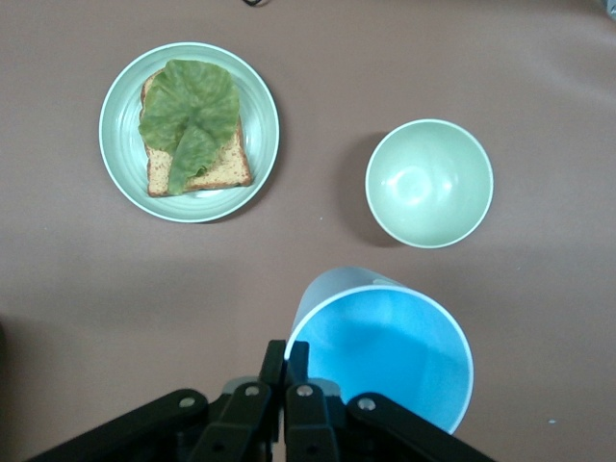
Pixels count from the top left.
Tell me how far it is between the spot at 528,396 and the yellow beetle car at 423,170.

The camera can't see the yellow beetle car from here.

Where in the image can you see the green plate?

120,164

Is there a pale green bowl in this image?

Yes.

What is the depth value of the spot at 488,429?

451mm.

